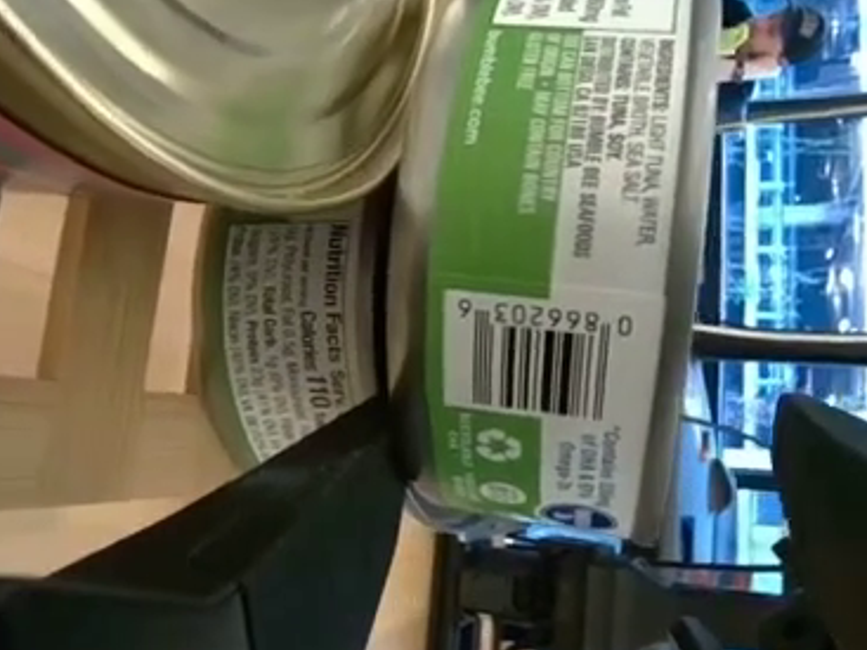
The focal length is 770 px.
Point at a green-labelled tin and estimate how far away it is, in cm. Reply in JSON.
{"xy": [546, 235], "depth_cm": 8.7}
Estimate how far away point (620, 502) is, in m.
0.099
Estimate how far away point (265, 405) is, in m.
0.119
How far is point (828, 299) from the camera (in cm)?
269.4
